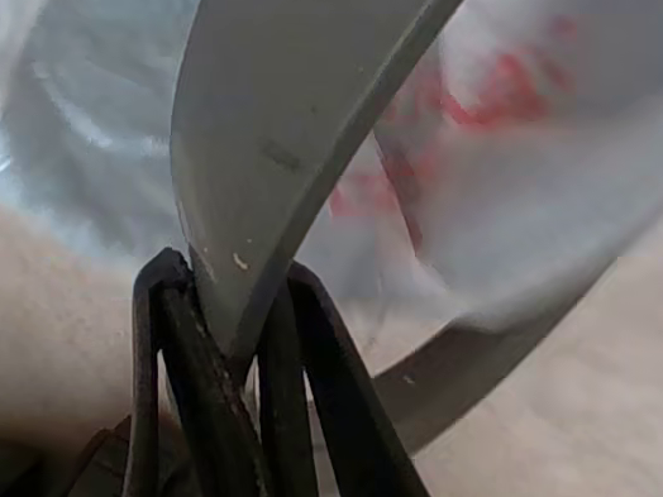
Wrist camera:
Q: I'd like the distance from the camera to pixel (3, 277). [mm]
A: 617 mm.
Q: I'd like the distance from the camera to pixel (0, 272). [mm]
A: 616 mm.
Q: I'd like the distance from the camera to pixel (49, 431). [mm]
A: 679 mm.
